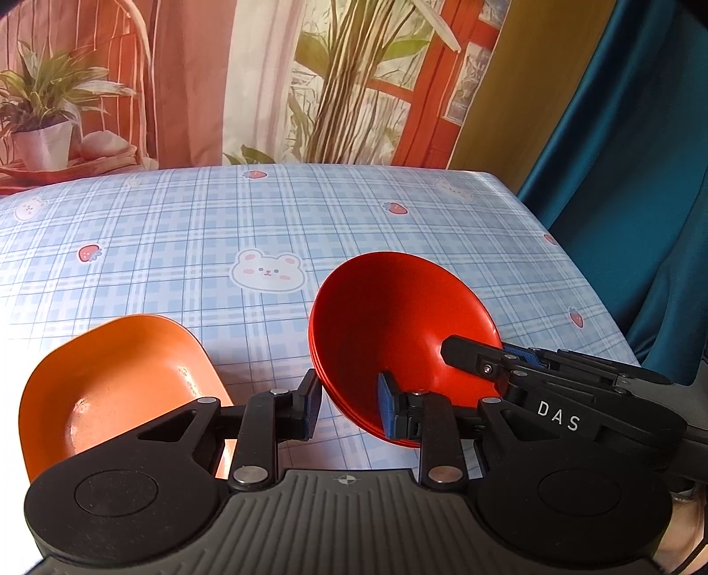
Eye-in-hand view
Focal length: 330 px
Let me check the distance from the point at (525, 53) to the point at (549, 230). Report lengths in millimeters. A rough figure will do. 358
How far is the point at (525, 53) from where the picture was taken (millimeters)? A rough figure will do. 413
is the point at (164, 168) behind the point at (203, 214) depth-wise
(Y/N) Y
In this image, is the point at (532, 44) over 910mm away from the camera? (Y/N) N
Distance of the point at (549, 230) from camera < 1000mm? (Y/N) Y
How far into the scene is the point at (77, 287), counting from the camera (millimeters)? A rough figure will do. 229
